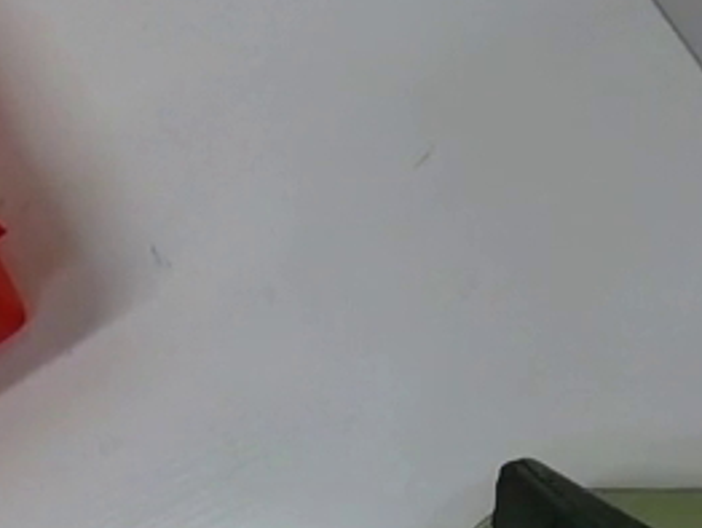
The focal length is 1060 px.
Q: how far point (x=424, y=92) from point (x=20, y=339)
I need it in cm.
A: 20.7 centimetres.
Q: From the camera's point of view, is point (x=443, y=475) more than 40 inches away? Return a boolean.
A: False
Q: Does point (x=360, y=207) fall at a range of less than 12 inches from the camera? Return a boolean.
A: False
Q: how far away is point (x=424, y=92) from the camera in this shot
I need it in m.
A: 0.462 metres.
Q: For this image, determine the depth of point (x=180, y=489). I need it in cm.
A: 42.3 centimetres.
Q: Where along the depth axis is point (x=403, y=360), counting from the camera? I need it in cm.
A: 42.5 centimetres.
